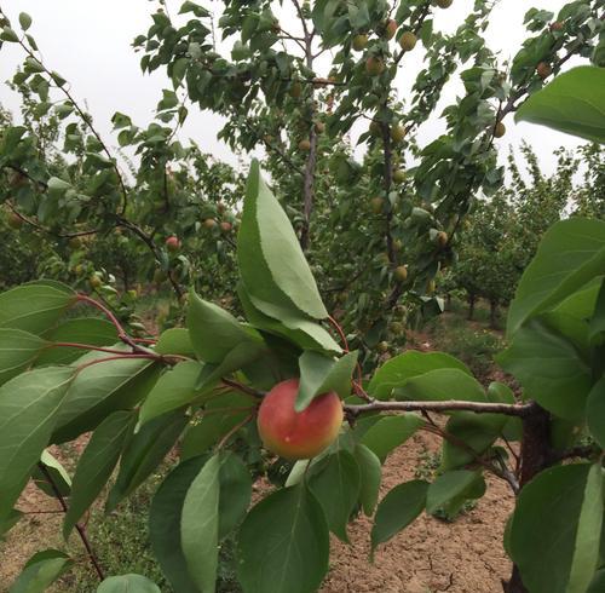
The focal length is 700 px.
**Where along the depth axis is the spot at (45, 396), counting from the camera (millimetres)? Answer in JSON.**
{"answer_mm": 376}

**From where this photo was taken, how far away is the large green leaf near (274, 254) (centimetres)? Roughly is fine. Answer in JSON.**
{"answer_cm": 38}

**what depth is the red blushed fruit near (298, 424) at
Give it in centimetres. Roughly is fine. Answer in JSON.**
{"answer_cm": 39}

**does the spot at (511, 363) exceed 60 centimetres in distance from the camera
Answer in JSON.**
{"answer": false}

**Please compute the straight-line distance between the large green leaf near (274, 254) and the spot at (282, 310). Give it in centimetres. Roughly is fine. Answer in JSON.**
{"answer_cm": 3}

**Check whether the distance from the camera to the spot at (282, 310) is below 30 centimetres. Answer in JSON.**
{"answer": false}

